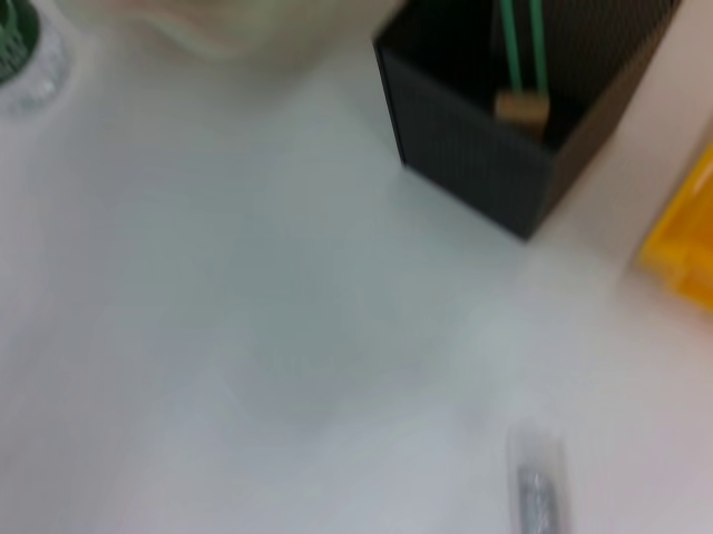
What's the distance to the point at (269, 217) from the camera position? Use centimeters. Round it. About 33 cm from the camera.
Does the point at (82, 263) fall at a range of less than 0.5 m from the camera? yep
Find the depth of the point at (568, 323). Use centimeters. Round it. The camera is 29 cm from the point at (568, 323).
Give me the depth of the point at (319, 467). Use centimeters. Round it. Around 29 cm.
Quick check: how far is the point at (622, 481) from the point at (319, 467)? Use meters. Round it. I get 0.12 m.
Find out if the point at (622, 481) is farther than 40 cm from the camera nope
